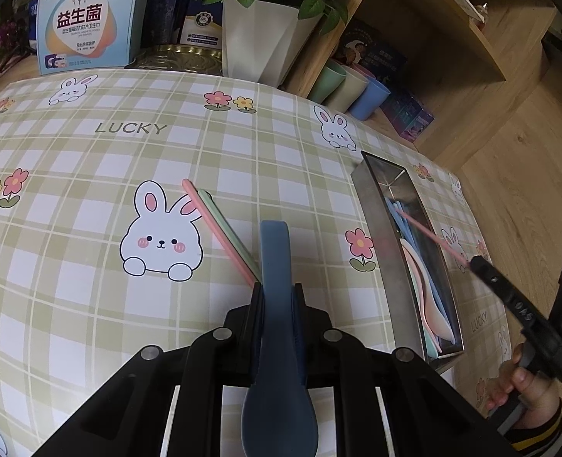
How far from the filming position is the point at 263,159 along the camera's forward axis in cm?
27.0

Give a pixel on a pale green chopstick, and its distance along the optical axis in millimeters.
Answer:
[228,230], 205 millimeters

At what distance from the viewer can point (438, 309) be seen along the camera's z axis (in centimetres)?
22.2

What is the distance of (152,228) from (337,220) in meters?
0.192

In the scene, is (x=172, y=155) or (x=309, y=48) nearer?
(x=172, y=155)

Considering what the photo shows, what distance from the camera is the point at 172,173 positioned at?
0.698ft

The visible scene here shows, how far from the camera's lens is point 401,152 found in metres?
0.462

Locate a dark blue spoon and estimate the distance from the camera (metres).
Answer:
(276, 342), 0.098 metres

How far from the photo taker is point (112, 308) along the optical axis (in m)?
0.134

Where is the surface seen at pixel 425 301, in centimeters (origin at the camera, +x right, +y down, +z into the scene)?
(16.6, 8.2, 22.6)

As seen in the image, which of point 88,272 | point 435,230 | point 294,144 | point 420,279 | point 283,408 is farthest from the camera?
point 435,230

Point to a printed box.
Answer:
(86, 22)

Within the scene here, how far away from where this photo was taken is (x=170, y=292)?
0.525ft

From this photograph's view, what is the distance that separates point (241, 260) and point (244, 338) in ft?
0.388

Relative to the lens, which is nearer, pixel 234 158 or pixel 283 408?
pixel 283 408

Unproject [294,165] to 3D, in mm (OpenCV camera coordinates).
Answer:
(17, -78, 286)

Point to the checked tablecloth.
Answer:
(86, 280)

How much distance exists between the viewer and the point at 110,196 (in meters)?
0.175

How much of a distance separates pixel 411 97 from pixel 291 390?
725 mm

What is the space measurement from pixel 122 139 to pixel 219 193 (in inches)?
5.35

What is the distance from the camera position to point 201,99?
0.293 metres
